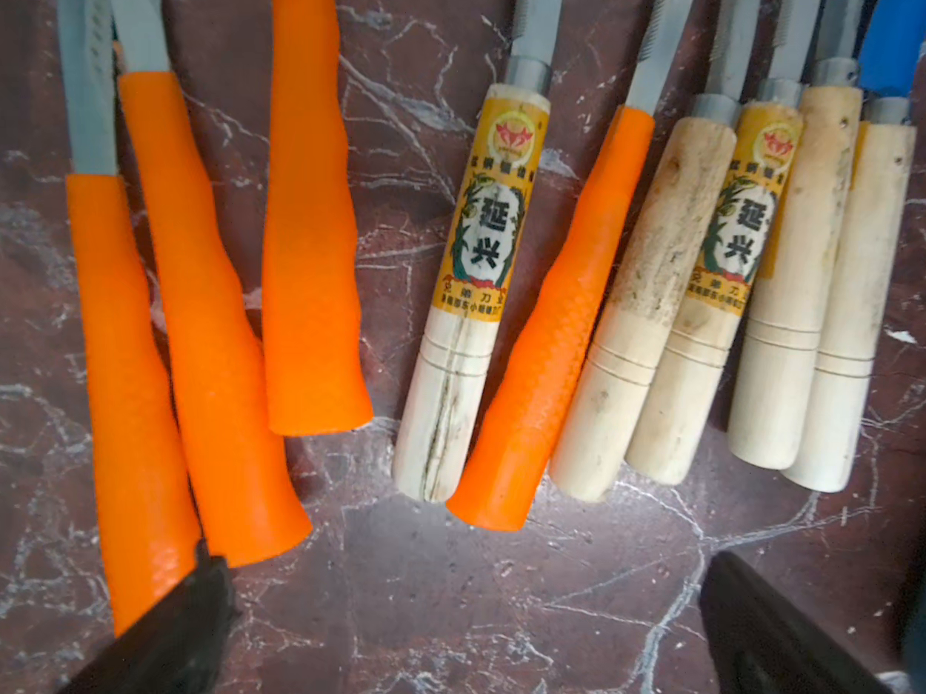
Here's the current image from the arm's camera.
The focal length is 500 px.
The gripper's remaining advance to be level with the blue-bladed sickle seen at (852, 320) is 95 millimeters.
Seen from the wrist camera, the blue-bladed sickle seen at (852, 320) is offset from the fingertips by 139 millimeters right.
